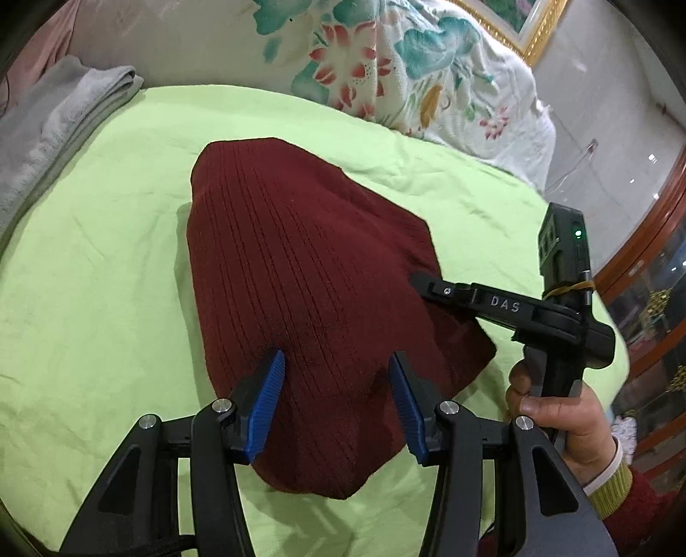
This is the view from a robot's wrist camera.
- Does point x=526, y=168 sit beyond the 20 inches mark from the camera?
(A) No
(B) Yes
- (B)
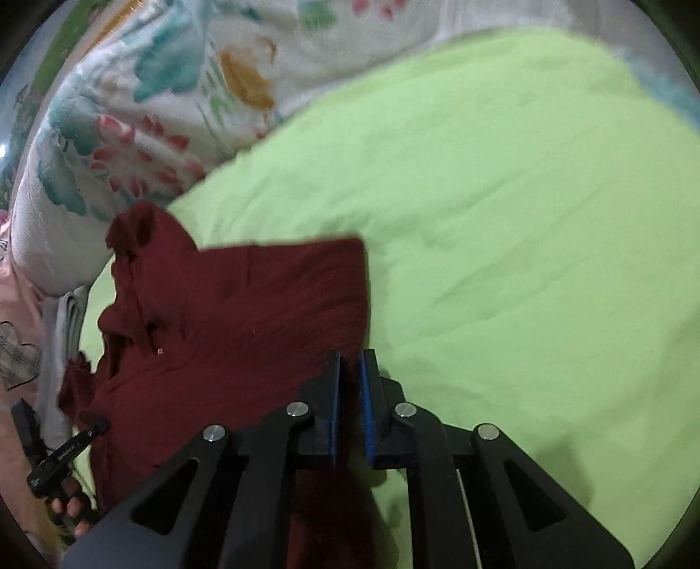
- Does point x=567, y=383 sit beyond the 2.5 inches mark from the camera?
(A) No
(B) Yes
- (B)
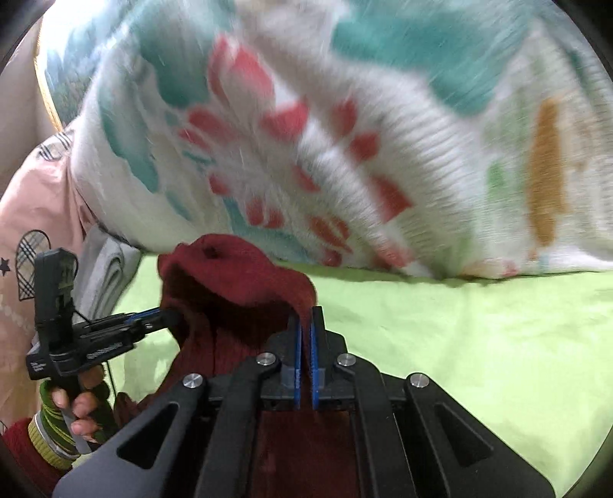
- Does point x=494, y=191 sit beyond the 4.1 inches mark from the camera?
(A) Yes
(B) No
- (A)
